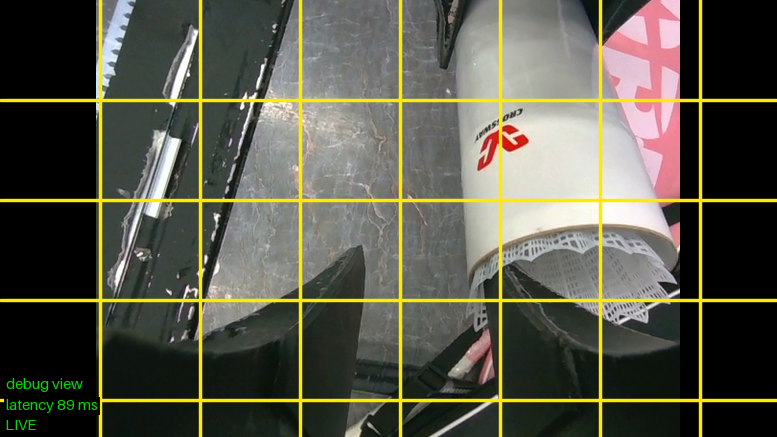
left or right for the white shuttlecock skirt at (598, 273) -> Right
